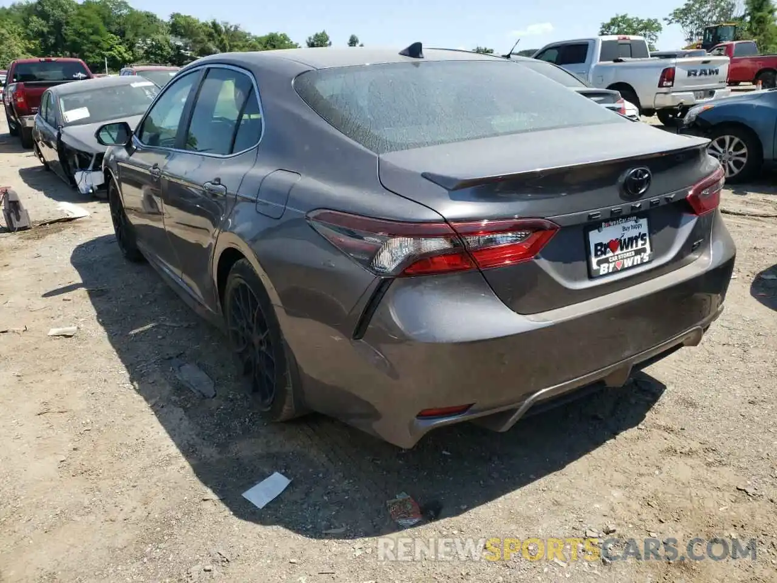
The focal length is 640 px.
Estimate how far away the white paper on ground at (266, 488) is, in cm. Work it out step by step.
Edges: (250, 502), (283, 475)
Real size: about 18.3 cm
Size in pixels = sqrt((283 - 250)^2 + (502 - 475)^2) = 43 px
Distance from the camera = focal length * real size / size in pixels = 640 * 18.3 / 43 = 272.4 cm
